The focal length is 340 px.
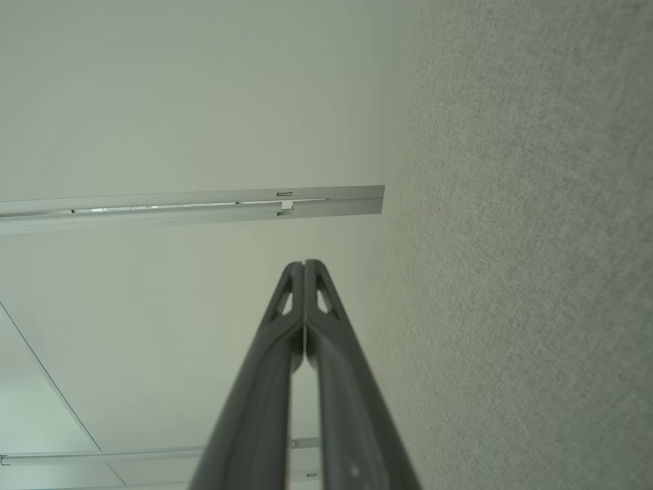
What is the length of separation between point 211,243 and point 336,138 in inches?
14.63

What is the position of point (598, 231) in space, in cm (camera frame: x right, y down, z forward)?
(10.8, -0.6, 14.2)

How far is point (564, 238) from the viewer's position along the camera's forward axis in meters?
0.158

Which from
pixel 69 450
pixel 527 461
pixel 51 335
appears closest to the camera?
pixel 527 461

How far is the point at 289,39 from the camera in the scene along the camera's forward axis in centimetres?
58.3

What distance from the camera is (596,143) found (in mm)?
141

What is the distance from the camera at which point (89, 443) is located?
3.470 ft

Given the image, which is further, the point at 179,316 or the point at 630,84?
the point at 179,316

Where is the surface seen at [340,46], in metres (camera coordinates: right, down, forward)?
(0.024, -0.359, 0.602)

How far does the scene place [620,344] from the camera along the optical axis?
135 millimetres

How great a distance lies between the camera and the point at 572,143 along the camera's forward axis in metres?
0.152

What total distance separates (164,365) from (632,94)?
1.084 meters

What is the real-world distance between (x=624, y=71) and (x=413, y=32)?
22.6 centimetres

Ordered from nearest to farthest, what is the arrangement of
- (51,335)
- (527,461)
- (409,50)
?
(527,461)
(409,50)
(51,335)

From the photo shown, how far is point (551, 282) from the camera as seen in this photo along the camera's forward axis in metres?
0.165

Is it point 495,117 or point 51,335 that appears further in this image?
point 51,335

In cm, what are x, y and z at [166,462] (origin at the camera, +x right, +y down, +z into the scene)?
(-59.3, 80.9, 116.5)

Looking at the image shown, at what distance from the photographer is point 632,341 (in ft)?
0.428

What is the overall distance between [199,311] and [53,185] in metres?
0.446

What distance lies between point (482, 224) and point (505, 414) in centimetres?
11.1

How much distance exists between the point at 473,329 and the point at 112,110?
2.307 ft

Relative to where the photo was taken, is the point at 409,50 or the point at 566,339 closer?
the point at 566,339

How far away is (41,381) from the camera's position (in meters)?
0.878
